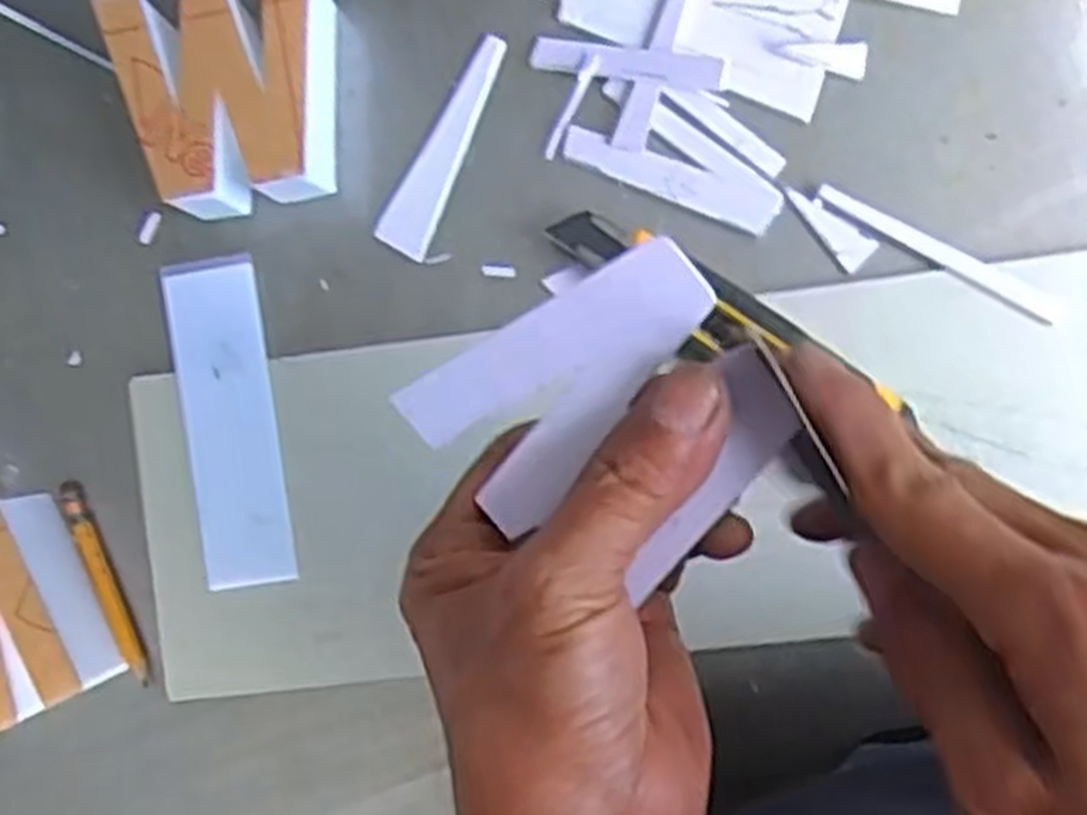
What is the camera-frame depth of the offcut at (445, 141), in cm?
45.8
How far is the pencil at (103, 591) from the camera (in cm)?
46.9
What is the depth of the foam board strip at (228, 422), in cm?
46.4
